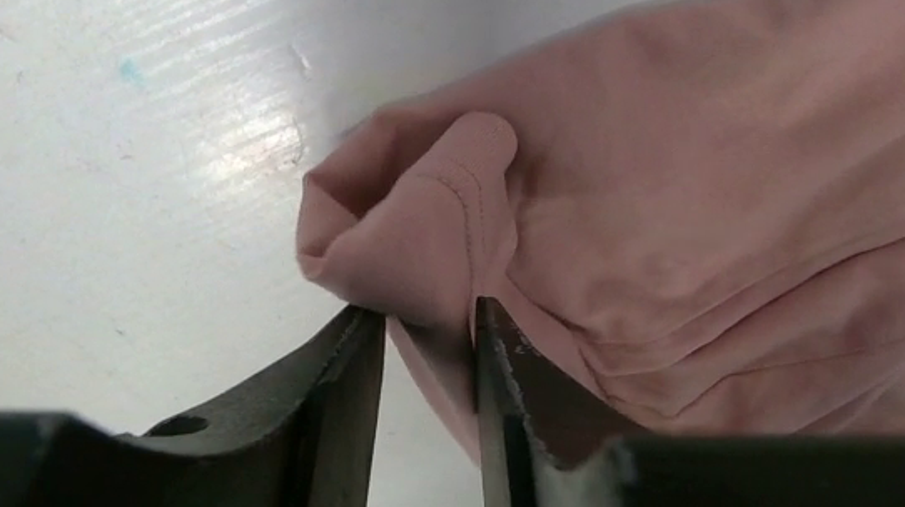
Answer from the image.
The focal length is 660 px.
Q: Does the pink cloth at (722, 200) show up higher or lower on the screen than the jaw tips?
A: higher
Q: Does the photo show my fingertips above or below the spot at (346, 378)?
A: above
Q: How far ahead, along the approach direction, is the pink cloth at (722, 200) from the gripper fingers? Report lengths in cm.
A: 3.9
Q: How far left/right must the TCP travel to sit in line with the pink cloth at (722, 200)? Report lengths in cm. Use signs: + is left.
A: -7.8
